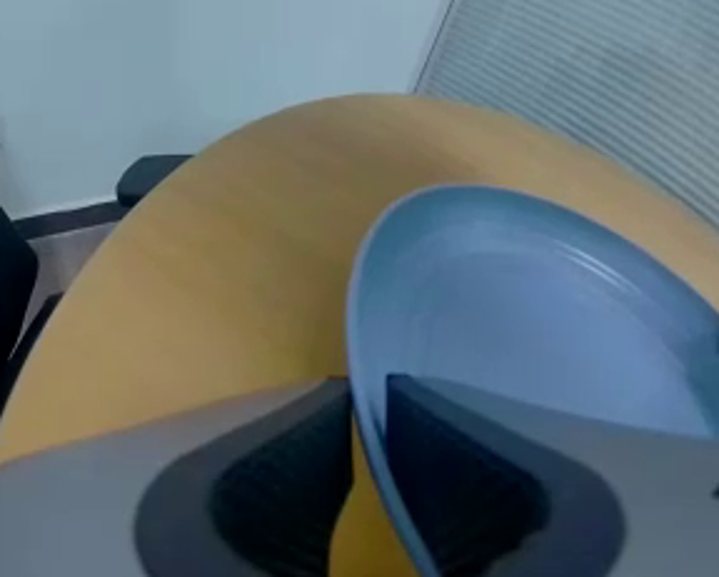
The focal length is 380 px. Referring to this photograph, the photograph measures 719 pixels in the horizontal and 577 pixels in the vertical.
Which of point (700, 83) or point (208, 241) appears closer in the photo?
point (208, 241)

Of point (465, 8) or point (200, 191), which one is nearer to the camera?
point (200, 191)

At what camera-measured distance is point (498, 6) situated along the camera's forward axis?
715mm

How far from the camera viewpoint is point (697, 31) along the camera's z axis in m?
0.459

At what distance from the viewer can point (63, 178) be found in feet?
2.463

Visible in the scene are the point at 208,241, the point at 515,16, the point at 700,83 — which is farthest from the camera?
the point at 515,16

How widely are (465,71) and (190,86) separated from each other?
0.694m

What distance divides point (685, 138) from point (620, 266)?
0.653 m

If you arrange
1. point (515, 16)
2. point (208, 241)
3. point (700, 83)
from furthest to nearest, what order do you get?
point (515, 16) > point (700, 83) > point (208, 241)

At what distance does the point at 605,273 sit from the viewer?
0.712ft

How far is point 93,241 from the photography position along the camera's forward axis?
3.111 feet

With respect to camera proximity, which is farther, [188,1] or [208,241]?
[188,1]

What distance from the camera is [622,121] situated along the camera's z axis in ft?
2.105

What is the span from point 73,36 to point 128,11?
0.123 m

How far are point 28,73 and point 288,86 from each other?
58.9 cm

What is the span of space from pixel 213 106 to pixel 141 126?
17.9cm

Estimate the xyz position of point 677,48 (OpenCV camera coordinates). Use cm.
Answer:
(63.6, -43.3, 50.1)

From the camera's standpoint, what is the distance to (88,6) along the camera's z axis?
1.605 feet

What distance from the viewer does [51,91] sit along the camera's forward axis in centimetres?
57.9

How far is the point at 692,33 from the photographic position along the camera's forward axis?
468 millimetres

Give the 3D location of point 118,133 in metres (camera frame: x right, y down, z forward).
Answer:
(-0.566, -0.335, 0.733)

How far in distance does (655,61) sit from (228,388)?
896 mm

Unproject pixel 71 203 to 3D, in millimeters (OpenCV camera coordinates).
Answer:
(-741, -183, 811)
